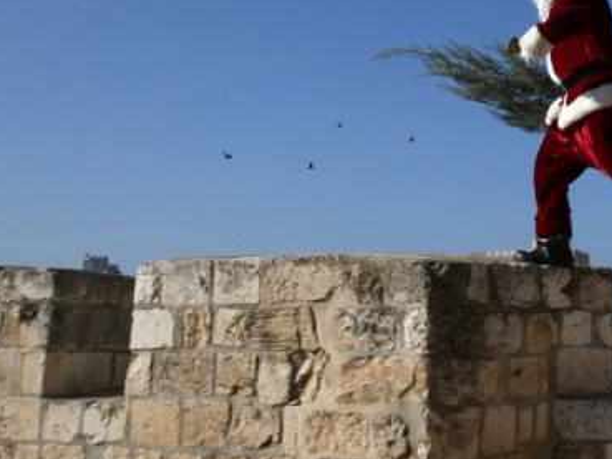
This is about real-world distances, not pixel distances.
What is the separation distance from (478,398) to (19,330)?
2497mm

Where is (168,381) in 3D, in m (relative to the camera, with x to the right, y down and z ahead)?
(-0.62, 0.70, 3.84)

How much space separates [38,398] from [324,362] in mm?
1719

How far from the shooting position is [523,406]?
354 centimetres

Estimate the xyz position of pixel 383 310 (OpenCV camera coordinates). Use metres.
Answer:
(0.32, 0.34, 3.37)

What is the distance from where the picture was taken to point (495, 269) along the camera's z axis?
11.4 feet

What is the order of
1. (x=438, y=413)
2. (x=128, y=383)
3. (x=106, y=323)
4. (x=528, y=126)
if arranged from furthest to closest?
(x=528, y=126), (x=106, y=323), (x=128, y=383), (x=438, y=413)

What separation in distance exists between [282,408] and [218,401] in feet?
1.06

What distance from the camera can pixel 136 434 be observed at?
3.90 m

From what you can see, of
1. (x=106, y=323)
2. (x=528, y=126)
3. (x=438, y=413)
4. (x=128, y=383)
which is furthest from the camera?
(x=528, y=126)

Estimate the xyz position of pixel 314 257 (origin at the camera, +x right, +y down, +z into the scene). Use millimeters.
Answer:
(39, 122, 3580)

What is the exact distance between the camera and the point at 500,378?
3.44 metres

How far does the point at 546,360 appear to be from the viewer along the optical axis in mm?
3664

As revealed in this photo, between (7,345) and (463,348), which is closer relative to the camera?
(463,348)

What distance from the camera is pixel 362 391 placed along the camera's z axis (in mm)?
3377

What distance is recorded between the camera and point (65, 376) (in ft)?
14.8

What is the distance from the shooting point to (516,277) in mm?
3530

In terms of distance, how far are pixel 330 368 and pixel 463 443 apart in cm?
63

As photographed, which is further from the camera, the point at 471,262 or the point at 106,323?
the point at 106,323

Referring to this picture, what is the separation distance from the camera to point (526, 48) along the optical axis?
147 inches

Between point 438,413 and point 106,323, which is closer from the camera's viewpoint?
point 438,413

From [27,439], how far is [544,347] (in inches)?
105

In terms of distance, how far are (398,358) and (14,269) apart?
232cm
